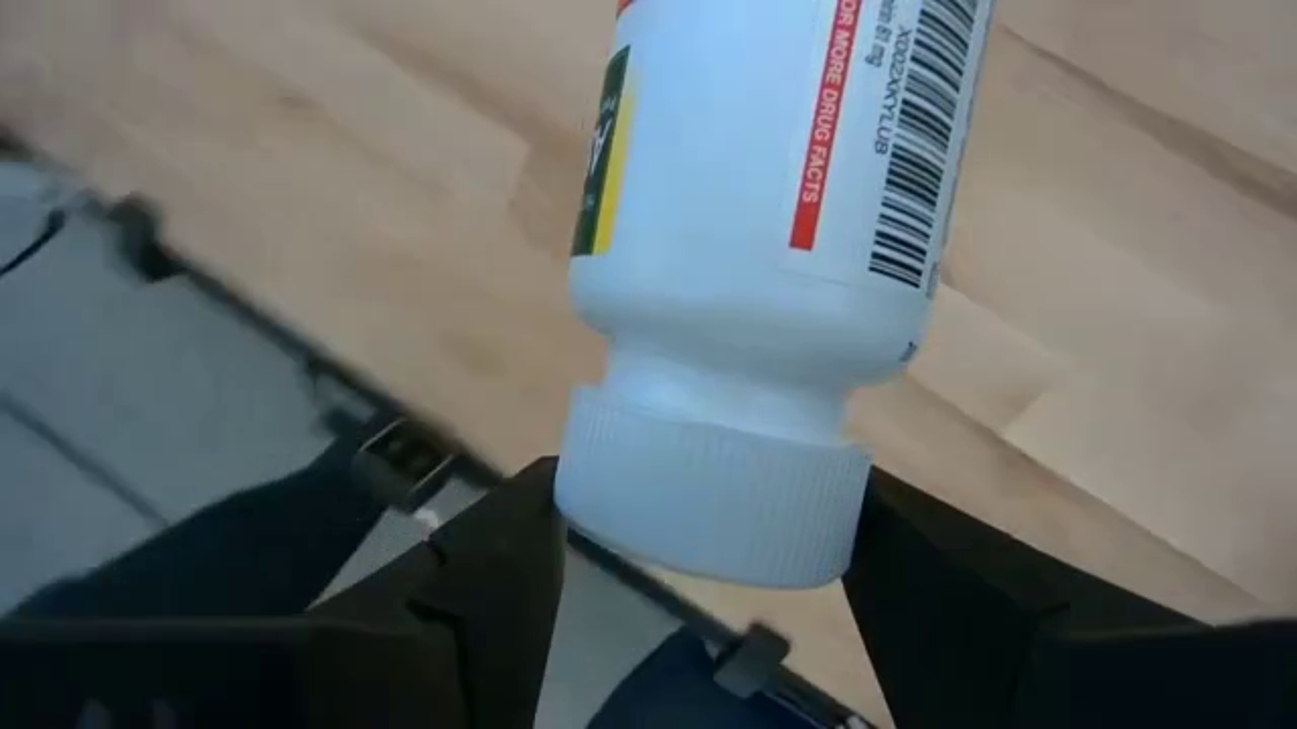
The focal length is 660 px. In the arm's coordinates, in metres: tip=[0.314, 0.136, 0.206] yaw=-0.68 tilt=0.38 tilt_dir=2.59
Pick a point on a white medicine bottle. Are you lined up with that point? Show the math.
White medicine bottle: at (781, 183)
Spot straight below the gripper: (706, 479)
Error right in the image: about 0.010 m
Error up in the image: about 0.049 m
Image right, in the arm's axes = (cos(yaw), sin(yaw)) = (cos(-0.68), sin(-0.68)) = (0.778, -0.629)
Image up, in the arm's axes = (-sin(yaw), cos(yaw)) = (0.629, 0.778)
Move = error right * image right + error up * image up = 0.010 * (0.778, -0.629) + 0.049 * (0.629, 0.778) = (0.039, 0.032) m
Goal = tip + move = (0.314, 0.136) + (0.039, 0.032) = (0.353, 0.168) m
Length of the move = sqrt(0.039^2 + 0.032^2) = 0.050 m
Lined up (within 0.02 m)? 0.050 >= 0.02, so no
